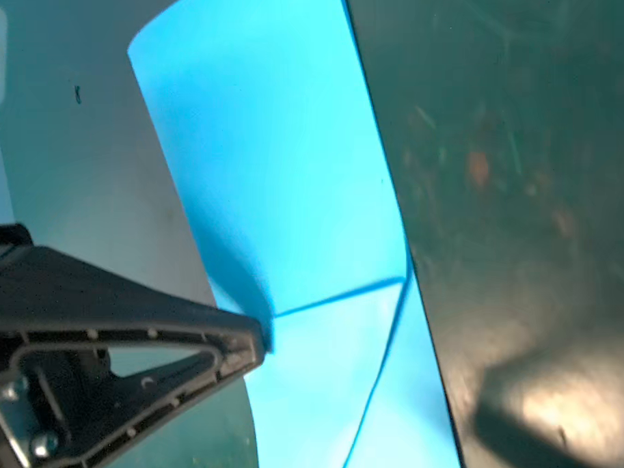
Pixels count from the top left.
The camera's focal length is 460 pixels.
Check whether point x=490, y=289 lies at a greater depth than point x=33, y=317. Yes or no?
no
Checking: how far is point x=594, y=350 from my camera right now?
roughly 6.9cm
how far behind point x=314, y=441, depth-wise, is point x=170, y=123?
roughly 5.0cm
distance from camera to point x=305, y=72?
roughly 12.4cm
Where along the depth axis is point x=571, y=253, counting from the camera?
roughly 7.1cm
